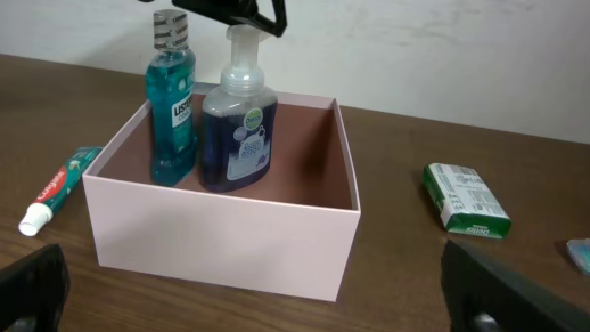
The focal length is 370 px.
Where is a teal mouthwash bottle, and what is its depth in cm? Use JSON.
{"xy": [171, 71], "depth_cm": 33.3}
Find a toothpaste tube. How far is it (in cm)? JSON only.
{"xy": [47, 204], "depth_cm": 33.5}
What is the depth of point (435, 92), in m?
0.57
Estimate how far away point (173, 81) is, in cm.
33.6
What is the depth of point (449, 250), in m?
0.09
